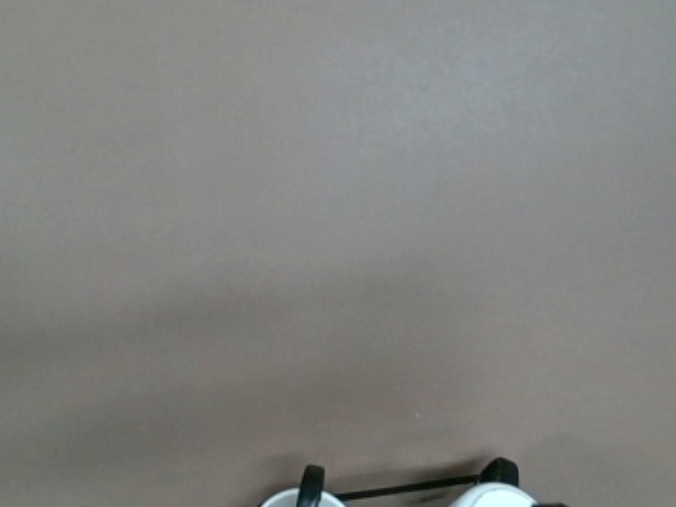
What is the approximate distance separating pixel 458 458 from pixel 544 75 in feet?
1.135

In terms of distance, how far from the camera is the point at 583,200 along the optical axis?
62.8cm

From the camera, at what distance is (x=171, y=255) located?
647mm

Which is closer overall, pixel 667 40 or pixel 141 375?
pixel 667 40

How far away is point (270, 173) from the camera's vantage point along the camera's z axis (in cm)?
63.5

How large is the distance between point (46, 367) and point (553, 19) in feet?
1.757

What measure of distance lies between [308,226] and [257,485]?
0.789 feet

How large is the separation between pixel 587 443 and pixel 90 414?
1.473 ft

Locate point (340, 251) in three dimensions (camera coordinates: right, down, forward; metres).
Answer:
(0.003, -0.002, 0.641)

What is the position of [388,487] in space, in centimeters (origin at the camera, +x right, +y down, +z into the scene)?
(4.6, 21.2, 66.6)

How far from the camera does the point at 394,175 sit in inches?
24.86

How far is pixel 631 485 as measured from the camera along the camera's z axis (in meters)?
0.657

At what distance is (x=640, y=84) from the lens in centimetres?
61.4

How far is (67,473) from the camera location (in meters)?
0.675

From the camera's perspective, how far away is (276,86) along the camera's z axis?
626mm

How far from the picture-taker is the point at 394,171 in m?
0.631

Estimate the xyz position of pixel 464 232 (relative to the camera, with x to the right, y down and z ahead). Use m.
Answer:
(0.110, -0.018, 0.635)

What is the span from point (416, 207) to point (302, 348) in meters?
0.159

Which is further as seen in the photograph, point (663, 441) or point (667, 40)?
point (663, 441)

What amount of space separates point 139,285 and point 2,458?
207 mm
